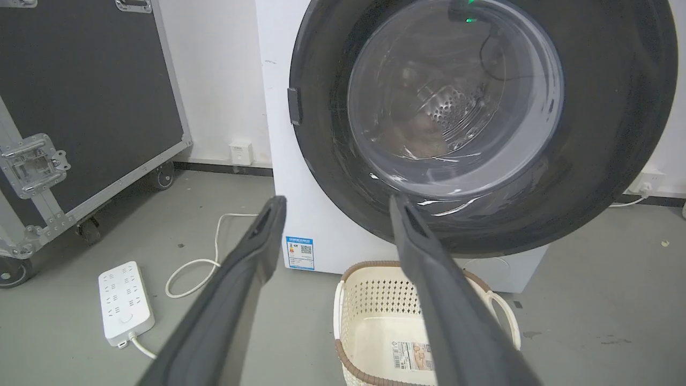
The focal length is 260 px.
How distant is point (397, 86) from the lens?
468mm

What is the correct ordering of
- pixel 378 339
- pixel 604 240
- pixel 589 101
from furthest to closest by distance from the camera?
pixel 604 240 > pixel 378 339 > pixel 589 101

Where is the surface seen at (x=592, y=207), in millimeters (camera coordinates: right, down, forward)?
(340, 28, 342)

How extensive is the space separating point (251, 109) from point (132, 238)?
2.091 feet

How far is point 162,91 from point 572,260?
1.536m

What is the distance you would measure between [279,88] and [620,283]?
40.40 inches

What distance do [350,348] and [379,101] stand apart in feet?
1.651

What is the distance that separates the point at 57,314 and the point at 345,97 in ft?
2.866

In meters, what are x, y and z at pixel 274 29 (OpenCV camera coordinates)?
(-0.111, -0.259, 0.422)

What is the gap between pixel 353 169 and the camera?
0.502 meters

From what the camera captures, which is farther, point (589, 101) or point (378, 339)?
point (378, 339)

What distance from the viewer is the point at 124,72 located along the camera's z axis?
807 mm

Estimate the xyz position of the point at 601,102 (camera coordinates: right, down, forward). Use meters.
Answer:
(0.365, -0.119, 0.350)

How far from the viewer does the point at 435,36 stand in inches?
16.27

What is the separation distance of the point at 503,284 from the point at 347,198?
1.491ft

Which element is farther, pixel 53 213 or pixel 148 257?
pixel 148 257

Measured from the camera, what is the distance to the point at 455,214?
47.7cm

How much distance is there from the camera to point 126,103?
833mm

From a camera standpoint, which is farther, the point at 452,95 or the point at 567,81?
the point at 452,95

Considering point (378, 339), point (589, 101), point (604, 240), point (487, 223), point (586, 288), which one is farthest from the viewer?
point (604, 240)

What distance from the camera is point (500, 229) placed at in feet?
1.414

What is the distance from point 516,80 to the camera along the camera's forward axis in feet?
1.356

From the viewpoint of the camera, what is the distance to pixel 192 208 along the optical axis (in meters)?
1.008
